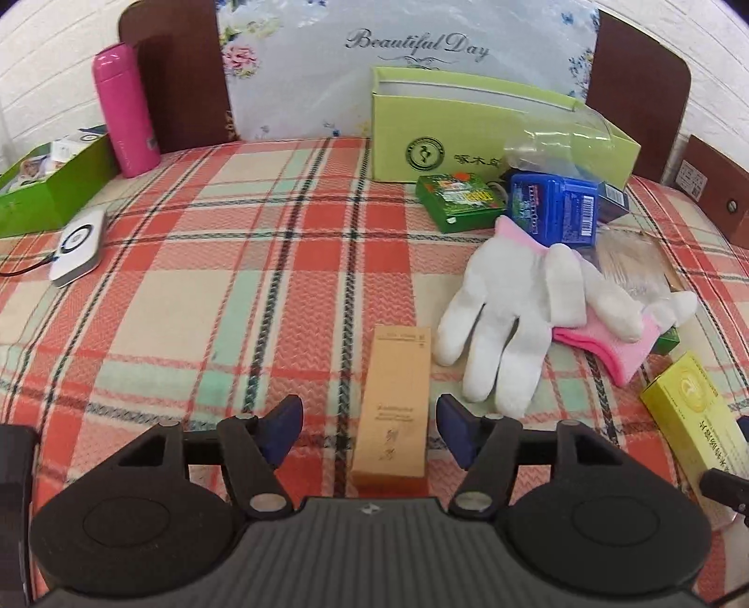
> Does moving the blue pack seen at column 555, row 207 rightward, as the camera sees it, eat into the gap between it and the pink bottle seen at column 131, row 150?
no
> If someone wrongly assumed the blue pack seen at column 555, row 207 and the pink bottle seen at column 131, row 150 were equally far from the camera, would they underestimate or overestimate how big the blue pack seen at column 555, row 207 is compared with the pink bottle seen at column 131, row 150?
overestimate
> Facing the camera, which way do I nudge the blue pack seen at column 555, row 207 so it gets nearer the pink bottle seen at column 131, row 150, my right or left?
right
> Using a camera frame where z increases straight out from the lens, is the z value of the blue pack seen at column 555, row 207 larger than that of the pink bottle seen at column 131, row 150?
no
